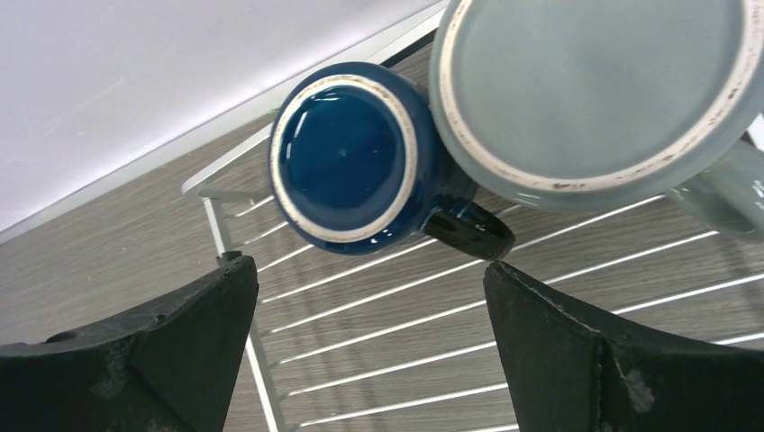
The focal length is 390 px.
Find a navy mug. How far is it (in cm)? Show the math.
Position in the image: (372, 186)
Endpoints: (299, 233), (441, 143)
Span in the image = sqrt((441 - 299)**2 + (233 - 143)**2) = 168 px
Actual span ~ 7.2 cm
Distance = focal length * actual span / span in the image = 390 * 7.2 / 168 = 16.7 cm
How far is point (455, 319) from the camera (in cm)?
27.4
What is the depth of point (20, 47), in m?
0.249
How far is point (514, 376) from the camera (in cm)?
11.7
